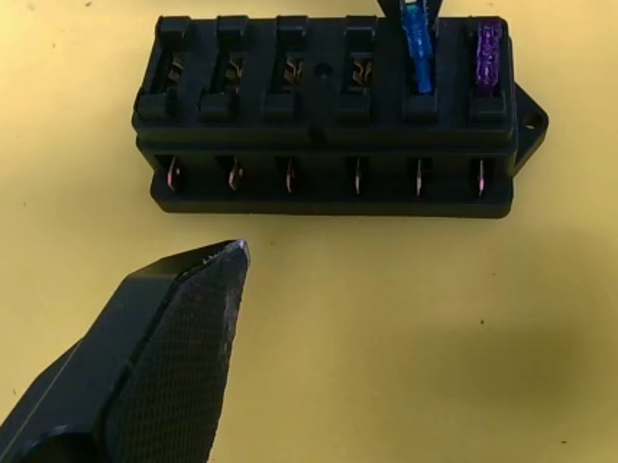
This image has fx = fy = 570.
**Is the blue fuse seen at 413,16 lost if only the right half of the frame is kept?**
no

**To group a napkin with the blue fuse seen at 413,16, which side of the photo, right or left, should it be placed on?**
right

